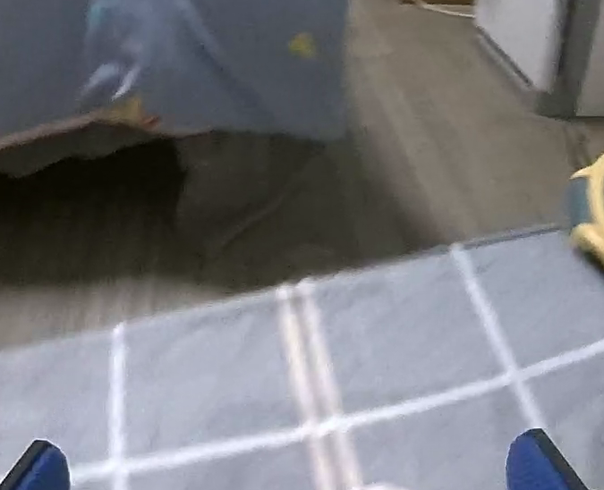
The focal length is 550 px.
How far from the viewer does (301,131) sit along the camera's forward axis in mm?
646

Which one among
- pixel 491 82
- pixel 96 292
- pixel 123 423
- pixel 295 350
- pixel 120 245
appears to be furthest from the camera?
pixel 491 82

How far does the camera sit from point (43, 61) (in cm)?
56.0

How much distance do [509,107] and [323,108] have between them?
55.7 cm

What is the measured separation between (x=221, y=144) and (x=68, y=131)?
19.7 cm

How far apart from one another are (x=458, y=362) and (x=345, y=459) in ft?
0.316

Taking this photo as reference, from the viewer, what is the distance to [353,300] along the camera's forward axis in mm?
369

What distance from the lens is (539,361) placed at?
32.6 cm

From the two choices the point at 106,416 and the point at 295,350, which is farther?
the point at 295,350

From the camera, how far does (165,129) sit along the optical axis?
589 millimetres

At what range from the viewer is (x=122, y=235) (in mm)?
773

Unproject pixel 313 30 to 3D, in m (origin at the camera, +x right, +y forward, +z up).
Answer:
(0.013, 0.572, 0.235)

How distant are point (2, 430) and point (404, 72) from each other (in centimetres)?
103.9

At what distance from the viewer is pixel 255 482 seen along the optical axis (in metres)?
0.281

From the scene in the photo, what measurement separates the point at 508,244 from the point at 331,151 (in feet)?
1.766

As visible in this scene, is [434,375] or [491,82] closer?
[434,375]

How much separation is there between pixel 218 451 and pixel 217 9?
1.452ft

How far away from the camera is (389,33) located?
1296 mm

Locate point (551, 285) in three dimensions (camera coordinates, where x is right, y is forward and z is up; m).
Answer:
(0.180, 0.369, -0.027)

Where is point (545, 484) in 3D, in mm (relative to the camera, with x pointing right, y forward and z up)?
(46, 90, -44)

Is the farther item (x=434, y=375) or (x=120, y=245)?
(x=120, y=245)

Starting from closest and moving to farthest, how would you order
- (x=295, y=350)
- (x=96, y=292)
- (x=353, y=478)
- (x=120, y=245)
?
1. (x=353, y=478)
2. (x=295, y=350)
3. (x=96, y=292)
4. (x=120, y=245)

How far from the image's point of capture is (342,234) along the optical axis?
2.492 ft
